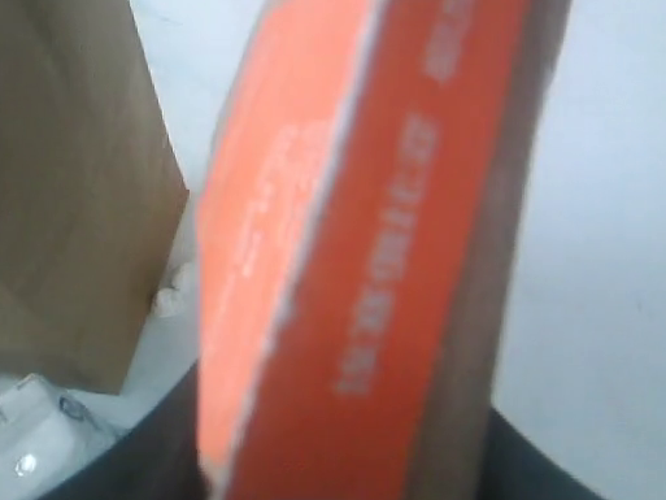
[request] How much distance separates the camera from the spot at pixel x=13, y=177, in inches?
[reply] 8.2in.
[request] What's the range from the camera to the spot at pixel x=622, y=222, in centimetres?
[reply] 43.4cm.
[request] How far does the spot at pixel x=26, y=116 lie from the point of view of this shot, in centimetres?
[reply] 20.5cm.
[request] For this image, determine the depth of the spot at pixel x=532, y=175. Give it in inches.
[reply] 17.8in.
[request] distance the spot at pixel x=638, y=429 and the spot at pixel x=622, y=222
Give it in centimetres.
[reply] 13.7cm.
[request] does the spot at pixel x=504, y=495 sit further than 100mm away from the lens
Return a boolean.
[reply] False
